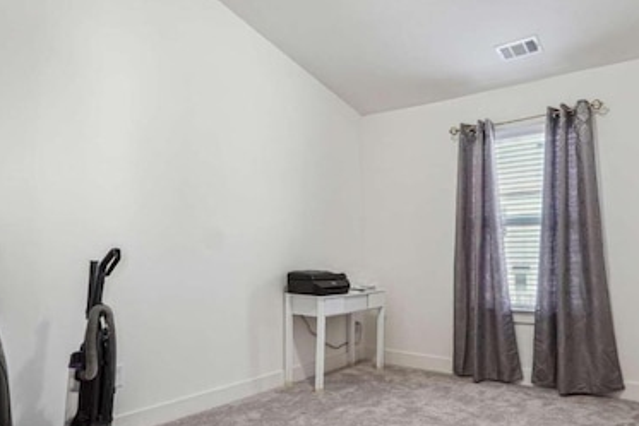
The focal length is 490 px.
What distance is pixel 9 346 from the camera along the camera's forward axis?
2337 mm

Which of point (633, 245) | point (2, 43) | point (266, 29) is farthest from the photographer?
point (266, 29)

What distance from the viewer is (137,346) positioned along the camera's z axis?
2770 millimetres

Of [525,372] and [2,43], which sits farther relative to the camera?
[525,372]

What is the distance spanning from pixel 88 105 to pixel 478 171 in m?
2.60

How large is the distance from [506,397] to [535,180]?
159 cm

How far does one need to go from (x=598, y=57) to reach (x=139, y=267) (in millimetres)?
3147

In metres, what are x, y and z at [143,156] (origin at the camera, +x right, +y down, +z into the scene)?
(-0.98, -0.30, 2.93)

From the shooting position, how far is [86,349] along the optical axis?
2.21m

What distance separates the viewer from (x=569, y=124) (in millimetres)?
3329

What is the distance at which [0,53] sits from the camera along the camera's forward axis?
8.07 feet

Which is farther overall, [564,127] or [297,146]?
[297,146]

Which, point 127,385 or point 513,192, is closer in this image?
point 127,385

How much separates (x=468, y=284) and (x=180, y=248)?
2097mm

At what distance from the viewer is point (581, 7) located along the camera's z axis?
9.34ft

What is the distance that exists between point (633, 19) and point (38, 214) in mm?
3376

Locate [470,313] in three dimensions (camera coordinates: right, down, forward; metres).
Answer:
(1.16, 0.78, 3.62)

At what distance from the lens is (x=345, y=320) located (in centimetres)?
416

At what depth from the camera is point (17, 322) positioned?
93.5 inches

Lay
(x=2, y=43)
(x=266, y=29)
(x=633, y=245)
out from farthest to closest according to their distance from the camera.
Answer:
(x=266, y=29)
(x=633, y=245)
(x=2, y=43)

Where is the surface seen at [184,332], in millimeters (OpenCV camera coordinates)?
(-802, 734, 2992)

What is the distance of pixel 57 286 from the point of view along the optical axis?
2514mm

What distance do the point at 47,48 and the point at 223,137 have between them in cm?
106
